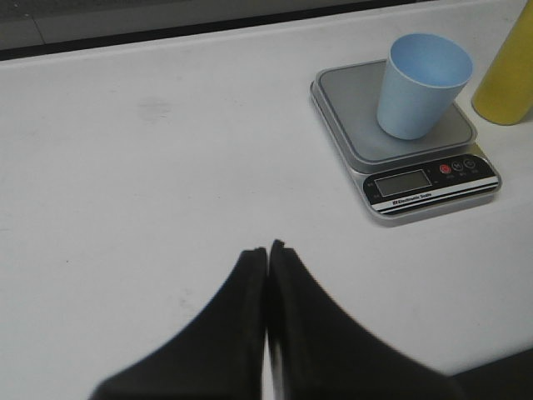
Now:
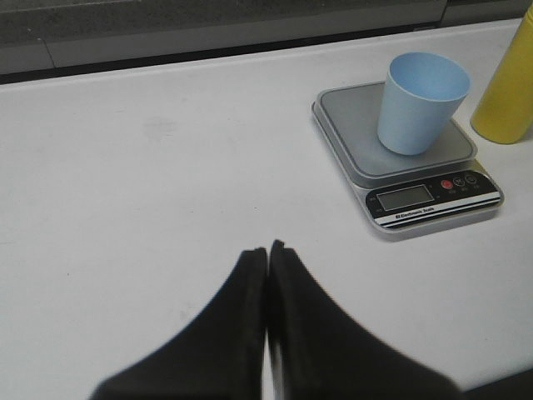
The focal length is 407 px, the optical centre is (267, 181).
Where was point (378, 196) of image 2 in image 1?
[376, 181]
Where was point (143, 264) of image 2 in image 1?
[141, 251]
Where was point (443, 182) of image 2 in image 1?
[441, 167]
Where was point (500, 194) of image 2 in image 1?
[497, 179]
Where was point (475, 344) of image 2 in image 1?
[467, 329]
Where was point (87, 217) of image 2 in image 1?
[83, 203]
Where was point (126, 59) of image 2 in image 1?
[118, 34]
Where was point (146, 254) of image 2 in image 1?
[144, 241]
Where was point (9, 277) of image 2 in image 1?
[8, 265]
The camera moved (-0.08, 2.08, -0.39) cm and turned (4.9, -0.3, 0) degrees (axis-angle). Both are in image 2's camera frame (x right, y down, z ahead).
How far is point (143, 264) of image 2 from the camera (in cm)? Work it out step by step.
Same point in image 1: (141, 251)
Lens distortion: small
Corrected for the turn = (141, 251) rotated by (-4.9, 0.3, 0) degrees = (141, 287)
Disparity in y = 287 - 264 = 23 px
Pixels from centre = 287 - 181 = 106 px
Depth = (focal length * move down - pixels from centre * move ahead) / disparity = (407 * 2.08 - 106 * (-0.39)) / 23 = (846.56 - (-41.34)) / 23 = 887.9 / 23 = 38.6 cm
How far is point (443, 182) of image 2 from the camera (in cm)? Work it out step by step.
Same point in image 1: (441, 167)
Lens distortion: small
Corrected for the turn = (441, 167) rotated by (-4.9, 0.3, 0) degrees = (444, 202)
Disparity in y = 202 - 182 = 20 px
Pixels from centre = 202 - 181 = 21 px
Depth = (focal length * move down - pixels from centre * move ahead) / disparity = (407 * 2.08 - 21 * (-0.39)) / 20 = (846.56 - (-8.19)) / 20 = 854.75 / 20 = 42.7 cm
